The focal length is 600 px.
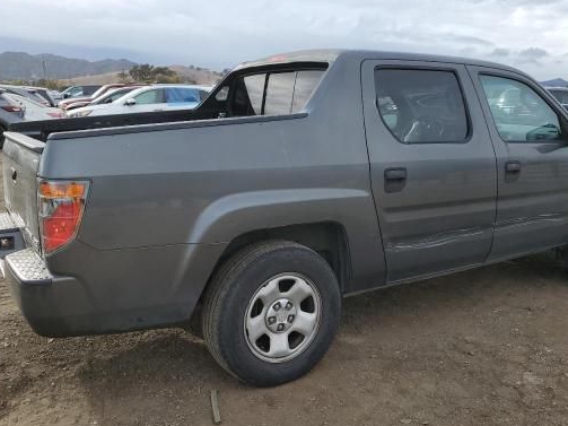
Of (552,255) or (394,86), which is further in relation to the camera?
(552,255)

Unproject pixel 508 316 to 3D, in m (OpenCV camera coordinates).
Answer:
(1.61, 0.74, 4.20)

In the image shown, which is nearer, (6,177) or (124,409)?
(124,409)

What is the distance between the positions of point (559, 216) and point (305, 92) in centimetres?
220

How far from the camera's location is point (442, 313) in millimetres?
4260

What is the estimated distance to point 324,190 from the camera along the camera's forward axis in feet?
10.4

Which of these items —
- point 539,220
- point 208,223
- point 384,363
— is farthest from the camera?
point 539,220

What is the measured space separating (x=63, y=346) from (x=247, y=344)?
4.44ft

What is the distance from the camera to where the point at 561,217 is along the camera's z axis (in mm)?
4404

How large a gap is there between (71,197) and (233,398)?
132 cm

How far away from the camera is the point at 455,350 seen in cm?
367

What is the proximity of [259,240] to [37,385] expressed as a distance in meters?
1.43

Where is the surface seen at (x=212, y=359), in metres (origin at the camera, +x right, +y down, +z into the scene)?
(-0.42, 0.87, 3.55)

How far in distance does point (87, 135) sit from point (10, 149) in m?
1.10

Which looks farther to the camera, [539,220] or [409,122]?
[539,220]

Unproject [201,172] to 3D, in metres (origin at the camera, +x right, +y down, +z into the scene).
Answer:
(-0.39, -0.19, 2.85)

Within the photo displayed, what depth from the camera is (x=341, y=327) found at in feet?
13.2

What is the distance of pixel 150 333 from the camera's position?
12.8ft

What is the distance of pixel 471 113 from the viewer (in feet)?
12.8

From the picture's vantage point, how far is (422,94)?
148 inches

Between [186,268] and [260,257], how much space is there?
37cm

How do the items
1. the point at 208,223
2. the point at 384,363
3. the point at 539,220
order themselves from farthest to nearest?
the point at 539,220, the point at 384,363, the point at 208,223

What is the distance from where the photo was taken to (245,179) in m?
2.96
